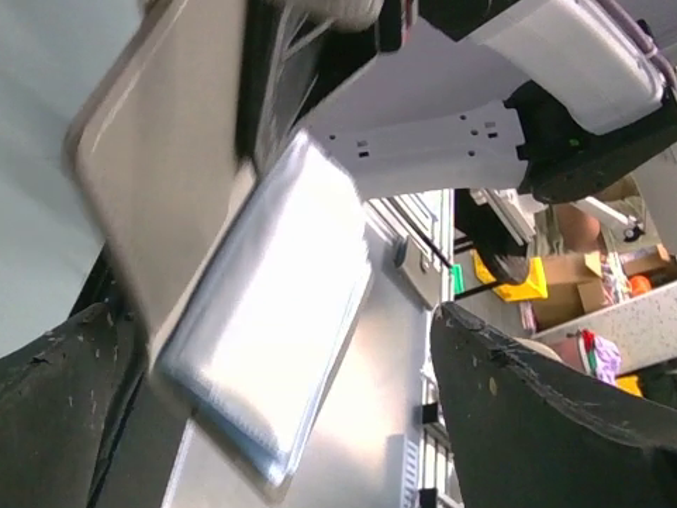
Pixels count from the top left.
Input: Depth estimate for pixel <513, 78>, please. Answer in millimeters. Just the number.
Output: 782
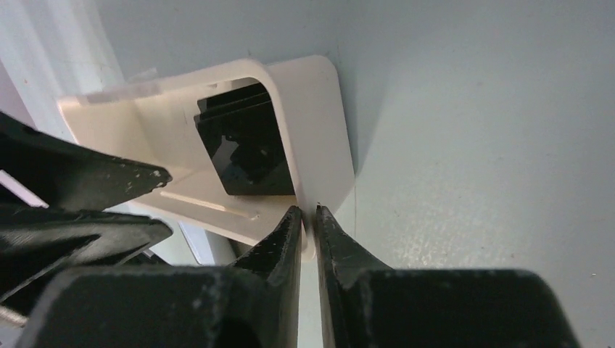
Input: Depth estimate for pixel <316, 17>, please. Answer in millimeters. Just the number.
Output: 160
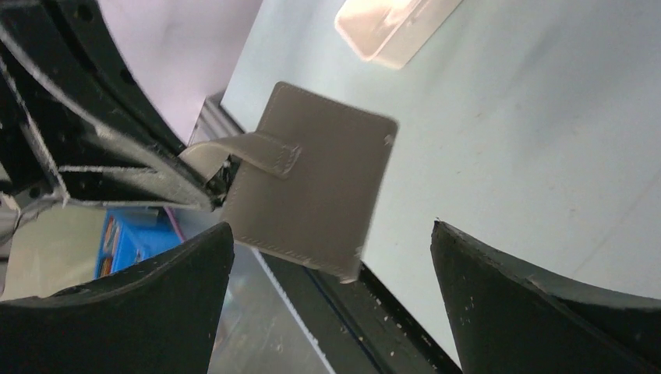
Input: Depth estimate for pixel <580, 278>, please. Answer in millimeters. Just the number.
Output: 276
